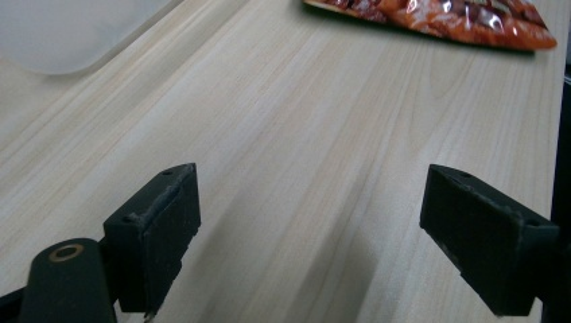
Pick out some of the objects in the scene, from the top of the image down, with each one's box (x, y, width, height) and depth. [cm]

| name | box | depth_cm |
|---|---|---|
| red snack bag | [304, 0, 252, 50] | 17.7 |
| translucent plastic container | [0, 0, 182, 74] | 14.7 |

